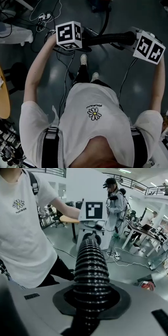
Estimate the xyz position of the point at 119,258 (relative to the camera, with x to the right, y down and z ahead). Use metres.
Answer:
(0.899, 0.182, 1.253)

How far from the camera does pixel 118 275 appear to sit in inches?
39.15

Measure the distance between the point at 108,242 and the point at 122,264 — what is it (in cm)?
68.2

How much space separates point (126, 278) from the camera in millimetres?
921

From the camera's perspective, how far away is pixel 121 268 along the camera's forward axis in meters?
1.082

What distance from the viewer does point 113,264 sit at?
3.819 ft

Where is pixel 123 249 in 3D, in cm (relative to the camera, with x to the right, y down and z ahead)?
(121.8, -7.2, 147.8)

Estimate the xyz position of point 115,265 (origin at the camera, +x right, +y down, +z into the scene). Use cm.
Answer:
(71.8, 32.1, 115.5)

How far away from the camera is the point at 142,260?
45.53 inches

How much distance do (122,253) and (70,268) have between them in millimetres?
1470

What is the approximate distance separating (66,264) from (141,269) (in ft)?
6.354

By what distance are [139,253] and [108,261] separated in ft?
4.082

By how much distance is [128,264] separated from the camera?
1118 mm

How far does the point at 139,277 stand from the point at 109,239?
48.59 inches

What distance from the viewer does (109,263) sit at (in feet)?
3.949

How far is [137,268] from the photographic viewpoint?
102.7cm

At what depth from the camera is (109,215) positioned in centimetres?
88.2
